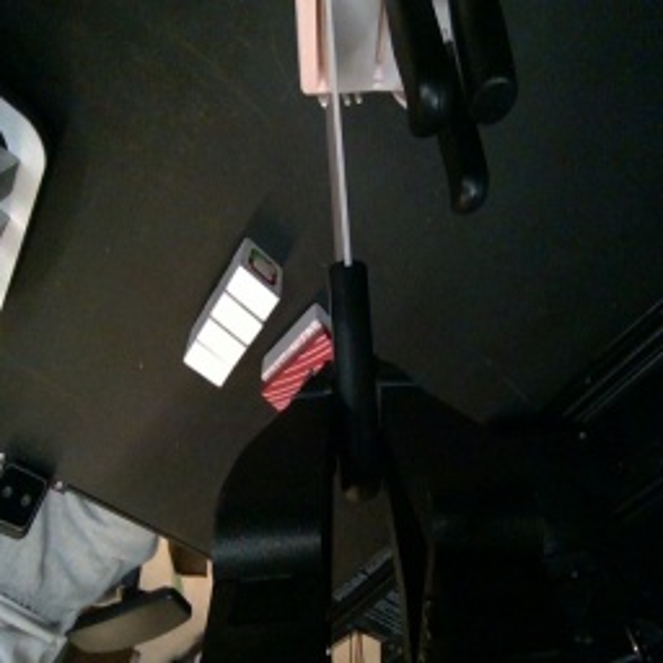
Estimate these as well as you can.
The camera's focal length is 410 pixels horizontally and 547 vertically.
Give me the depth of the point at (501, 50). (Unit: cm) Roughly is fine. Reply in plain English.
The z-distance from the camera to the point at (501, 50) is 12 cm.
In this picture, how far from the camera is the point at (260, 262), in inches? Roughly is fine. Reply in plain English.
Measured from the camera, the point at (260, 262) is 12 in away.
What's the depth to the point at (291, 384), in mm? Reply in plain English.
The distance between the lens and the point at (291, 384) is 358 mm.
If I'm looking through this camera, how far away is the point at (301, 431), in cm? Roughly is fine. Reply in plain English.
The point at (301, 431) sits 9 cm from the camera.
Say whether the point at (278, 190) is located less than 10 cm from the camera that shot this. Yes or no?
no
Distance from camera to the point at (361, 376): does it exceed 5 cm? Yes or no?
yes
